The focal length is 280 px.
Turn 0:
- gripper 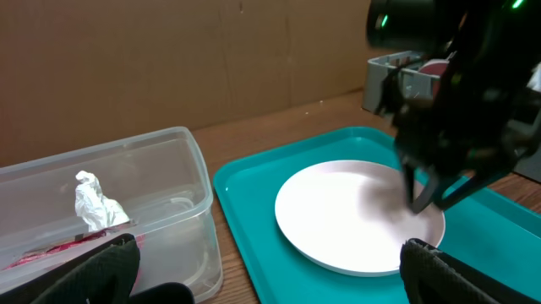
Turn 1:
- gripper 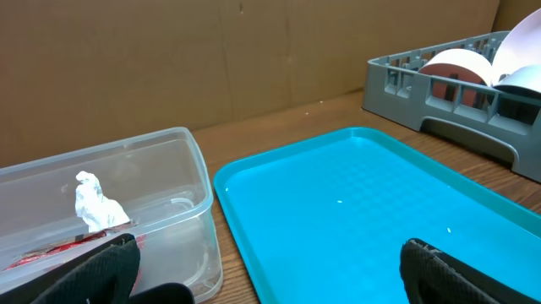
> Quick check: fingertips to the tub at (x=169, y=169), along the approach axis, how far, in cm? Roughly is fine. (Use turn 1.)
About 25 cm along the axis.
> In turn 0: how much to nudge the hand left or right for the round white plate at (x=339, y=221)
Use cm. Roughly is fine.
For the round white plate at (x=339, y=221): 8 cm to the right.
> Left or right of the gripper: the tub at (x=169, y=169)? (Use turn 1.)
For the tub at (x=169, y=169), it's left.
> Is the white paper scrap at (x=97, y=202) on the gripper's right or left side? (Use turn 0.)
Easy: left.
